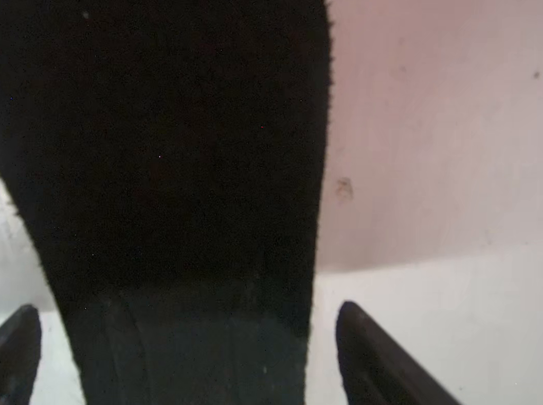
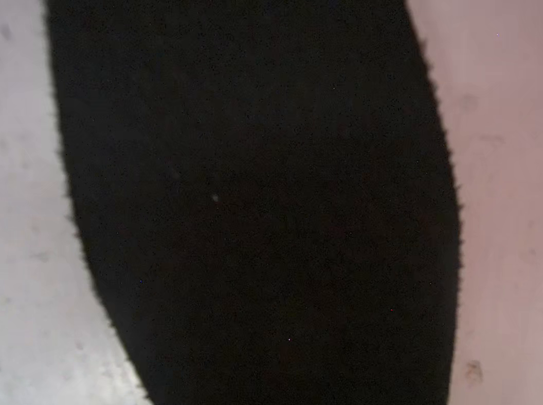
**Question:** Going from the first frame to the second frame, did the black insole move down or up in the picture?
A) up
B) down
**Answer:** B)

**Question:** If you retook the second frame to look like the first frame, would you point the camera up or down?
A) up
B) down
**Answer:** B)

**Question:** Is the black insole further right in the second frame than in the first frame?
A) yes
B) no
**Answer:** A)

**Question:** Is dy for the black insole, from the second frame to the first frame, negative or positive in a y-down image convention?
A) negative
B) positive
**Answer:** A)

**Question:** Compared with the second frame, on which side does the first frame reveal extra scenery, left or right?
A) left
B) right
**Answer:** B)

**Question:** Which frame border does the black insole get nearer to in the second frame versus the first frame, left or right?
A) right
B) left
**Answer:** A)

